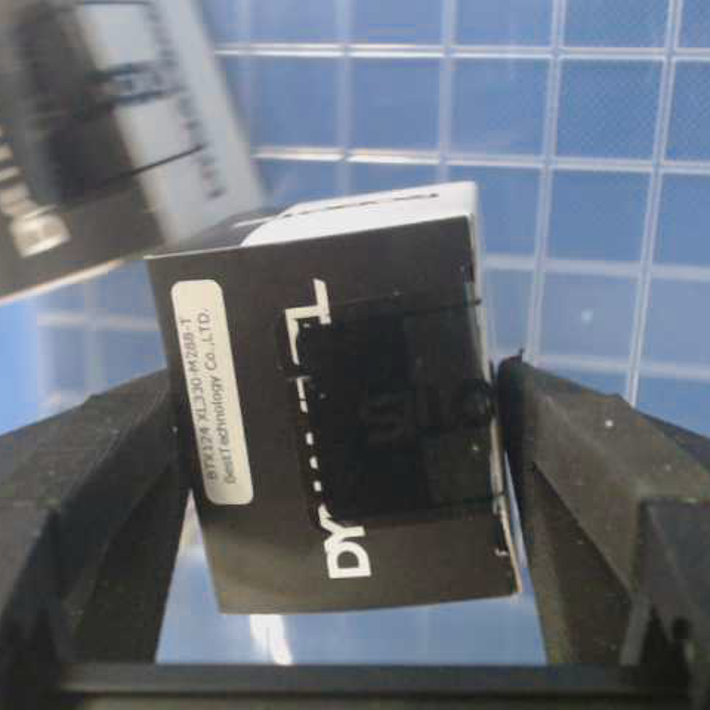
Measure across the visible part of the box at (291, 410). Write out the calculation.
Real span: about 4.0 cm
Endpoints: (180, 423), (492, 389)
Apparent span = sqrt((492 - 180)^2 + (423 - 389)^2) = 314 px
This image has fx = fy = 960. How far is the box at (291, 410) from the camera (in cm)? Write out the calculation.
Distance = focal length * real span / apparent span = 960 * 4.0 / 314 = 12.2 cm
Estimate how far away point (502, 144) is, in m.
0.209
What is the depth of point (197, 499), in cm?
12.9
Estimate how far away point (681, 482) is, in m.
0.096
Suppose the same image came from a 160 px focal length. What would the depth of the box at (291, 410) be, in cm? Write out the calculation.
Distance = focal length * real span / apparent span = 160 * 4.0 / 314 = 2.0 cm
